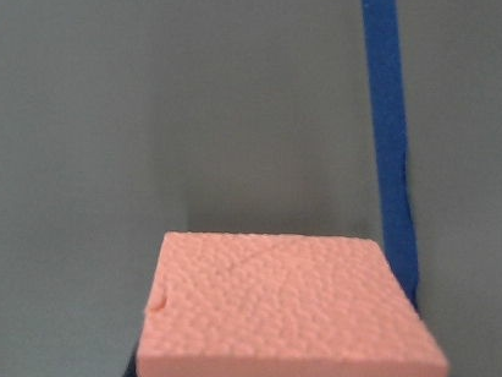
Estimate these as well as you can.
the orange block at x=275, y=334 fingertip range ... 1.7 inches
